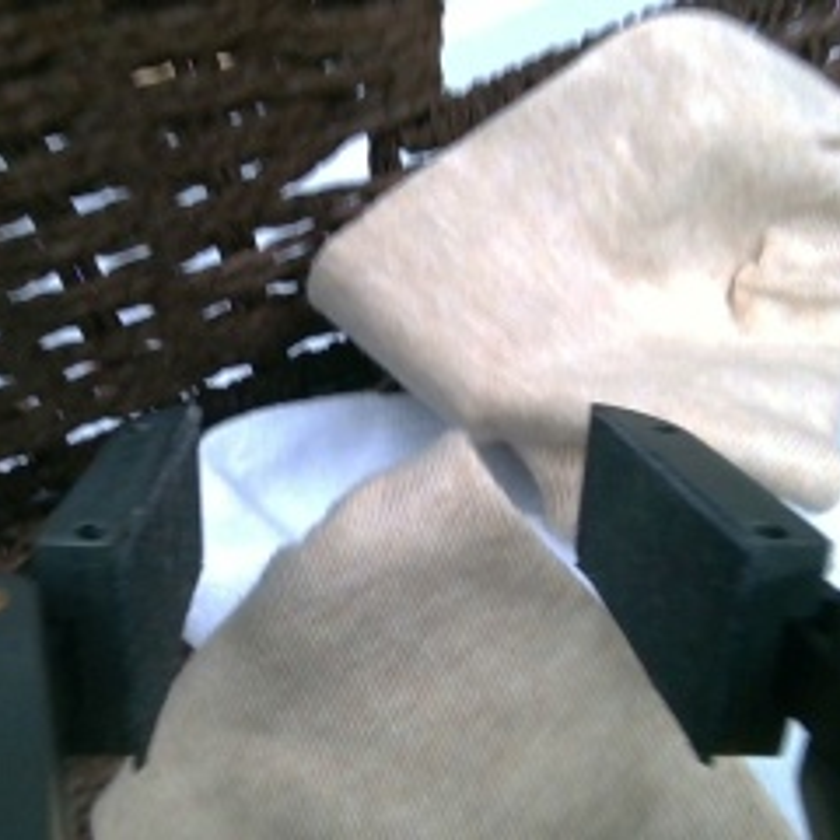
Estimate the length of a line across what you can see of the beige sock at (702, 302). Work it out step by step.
Physical size: about 7.5 cm
Edge pixels: (499, 116), (834, 424)
Size in pixels = sqrt((834 - 499)^2 + (424 - 116)^2) = 455 px
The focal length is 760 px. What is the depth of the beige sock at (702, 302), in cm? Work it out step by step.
Depth = focal length * physical size / size in pixels = 760 * 7.5 / 455 = 12.5 cm
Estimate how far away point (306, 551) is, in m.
0.109
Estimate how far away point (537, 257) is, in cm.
13.1
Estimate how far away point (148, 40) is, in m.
0.104
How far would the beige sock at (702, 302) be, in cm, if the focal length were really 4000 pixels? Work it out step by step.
Depth = focal length * physical size / size in pixels = 4000 * 7.5 / 455 = 65.9 cm
